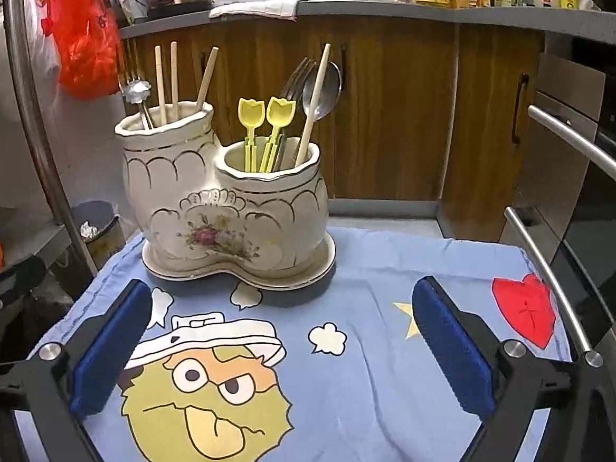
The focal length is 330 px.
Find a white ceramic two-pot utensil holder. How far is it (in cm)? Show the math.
Pixel: (208, 217)
Edge pixels: (135, 214), (323, 180)
Span in the image = √((323 − 135)² + (214 − 180)²) = 191 px
Real span ≈ 15.3 cm
Distance = focal length × real span ÷ span in the image = 330 × 15.3 ÷ 191 = 26.4 cm
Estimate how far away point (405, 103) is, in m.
0.98
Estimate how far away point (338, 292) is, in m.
0.27
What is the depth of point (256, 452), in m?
0.15
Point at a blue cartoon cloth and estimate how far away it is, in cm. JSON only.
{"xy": [310, 405], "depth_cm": 18.3}
